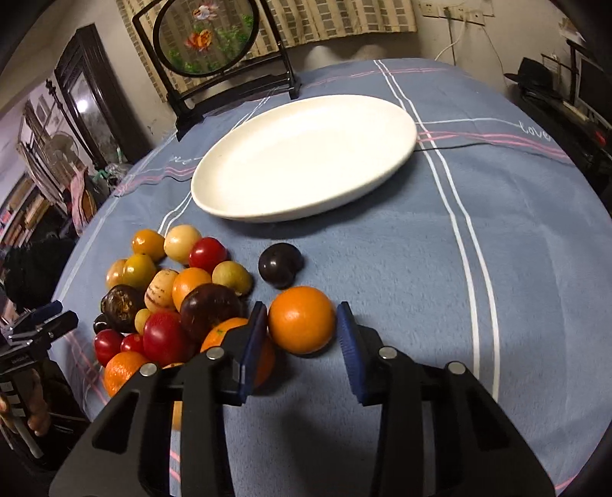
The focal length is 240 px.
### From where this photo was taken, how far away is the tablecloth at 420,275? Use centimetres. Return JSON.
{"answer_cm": 13.4}

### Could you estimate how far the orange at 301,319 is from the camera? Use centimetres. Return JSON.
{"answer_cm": 10.9}

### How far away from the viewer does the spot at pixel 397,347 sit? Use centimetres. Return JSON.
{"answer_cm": 11.4}

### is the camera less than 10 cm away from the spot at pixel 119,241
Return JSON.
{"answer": false}

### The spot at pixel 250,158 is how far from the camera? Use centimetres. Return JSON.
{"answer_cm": 29.0}

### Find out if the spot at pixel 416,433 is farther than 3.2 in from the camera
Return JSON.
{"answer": false}

